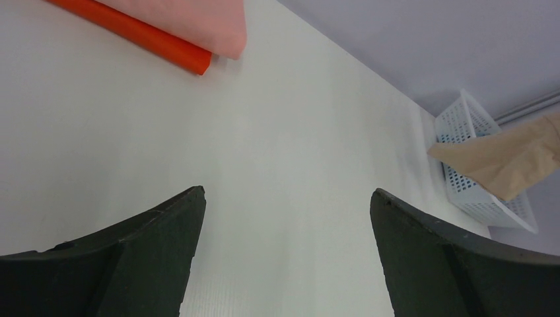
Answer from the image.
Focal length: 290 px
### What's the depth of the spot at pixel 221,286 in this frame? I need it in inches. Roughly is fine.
11

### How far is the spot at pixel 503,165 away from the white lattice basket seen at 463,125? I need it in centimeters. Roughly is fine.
29

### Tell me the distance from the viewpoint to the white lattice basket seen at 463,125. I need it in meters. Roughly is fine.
0.73

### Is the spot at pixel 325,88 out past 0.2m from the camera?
yes

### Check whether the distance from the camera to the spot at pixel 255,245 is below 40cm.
yes

